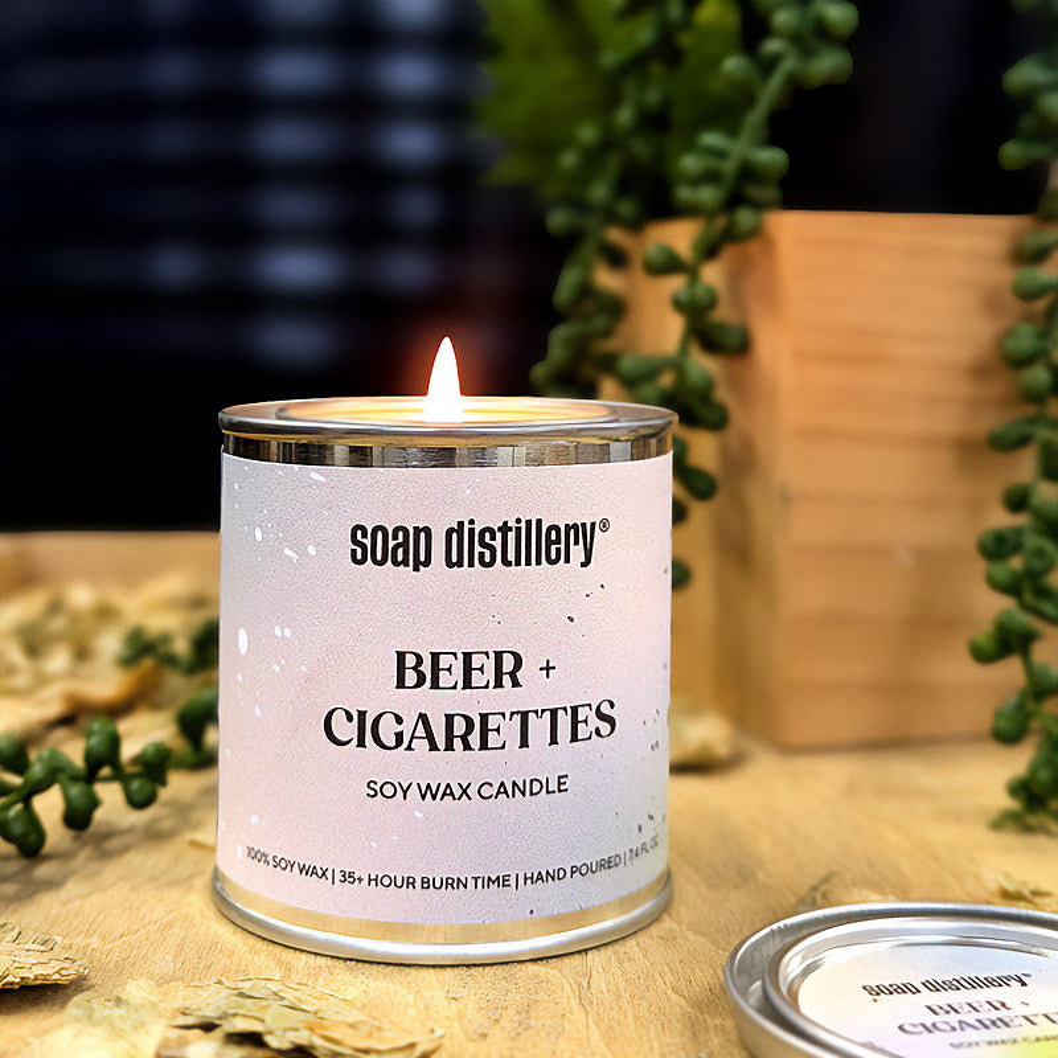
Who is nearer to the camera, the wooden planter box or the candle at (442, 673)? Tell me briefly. The candle is closer.
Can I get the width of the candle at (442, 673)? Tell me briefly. About 7.3 centimeters.
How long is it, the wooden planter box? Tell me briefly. Around 12.2 centimeters, longest side.
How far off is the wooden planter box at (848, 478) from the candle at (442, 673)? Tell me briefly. Looks like 16.1 centimeters.
